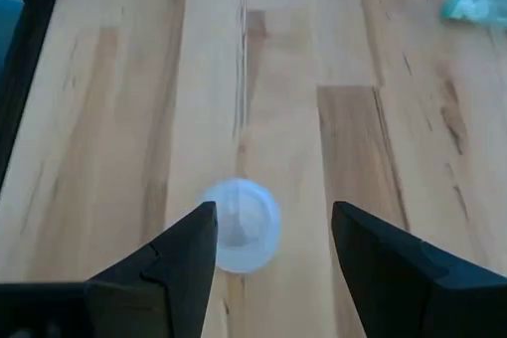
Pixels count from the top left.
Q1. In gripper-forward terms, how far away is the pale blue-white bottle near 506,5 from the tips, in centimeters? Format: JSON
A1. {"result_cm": 13.3}

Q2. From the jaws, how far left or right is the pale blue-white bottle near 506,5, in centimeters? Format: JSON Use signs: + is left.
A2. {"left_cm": -15.5}

